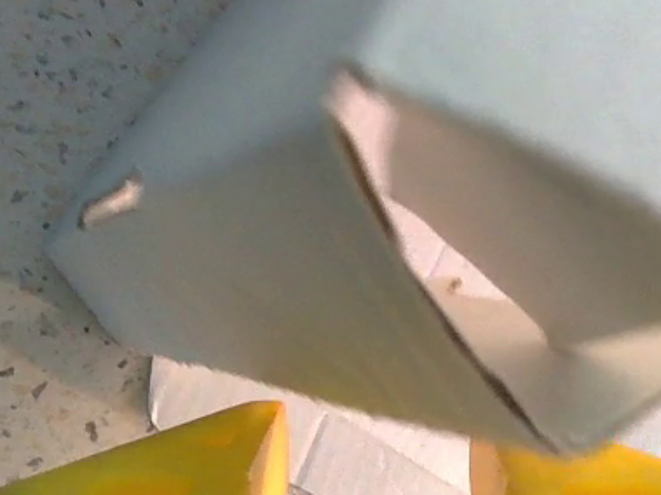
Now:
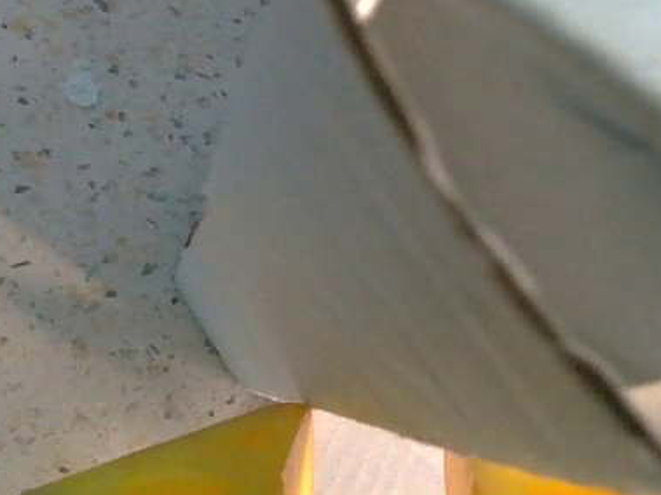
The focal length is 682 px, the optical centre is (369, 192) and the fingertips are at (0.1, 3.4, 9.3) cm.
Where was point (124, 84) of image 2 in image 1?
out of view
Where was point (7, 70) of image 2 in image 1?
out of view
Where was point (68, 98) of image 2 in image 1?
out of view
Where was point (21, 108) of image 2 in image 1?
out of view
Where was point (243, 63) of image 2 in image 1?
[106, 5]
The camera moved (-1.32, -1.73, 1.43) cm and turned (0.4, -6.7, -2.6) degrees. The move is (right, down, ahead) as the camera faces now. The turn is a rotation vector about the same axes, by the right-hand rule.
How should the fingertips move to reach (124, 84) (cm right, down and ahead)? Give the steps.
Same point in image 1: out of view, so can't triangulate
Estimated depth ≈ 14.7 cm
Right of the camera = (x − centre x) × depth ÷ focal length = (124 − 369) × 14.7 ÷ 682 = -5.3 cm
Down from the camera = (y − centre y) × depth ÷ focal length = (84 − 192) × 14.7 ÷ 682 = -2.3 cm
From the fingertips = (right, down, depth) − fingertips = (-5.3, -2.3, 14.7) − (0.1, 3.4, 9.3) = (-5.4, -5.7, 5.4) cm
Between the fingers? no
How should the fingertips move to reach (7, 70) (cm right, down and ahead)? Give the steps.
Same point in image 1: out of view, so can't triangulate
Estimated depth ≈ 13.9 cm
Right of the camera = (x − centre x) × depth ÷ focal length = (7 − 369) × 13.9 ÷ 682 = -7.4 cm
Down from the camera = (y − centre y) × depth ÷ focal length = (70 − 192) × 13.9 ÷ 682 = -2.5 cm
From the fingertips = (right, down, depth) − fingertips = (-7.4, -2.5, 13.9) − (0.1, 3.4, 9.3) = (-7.5, -5.9, 4.6) cm
Between the fingers? no
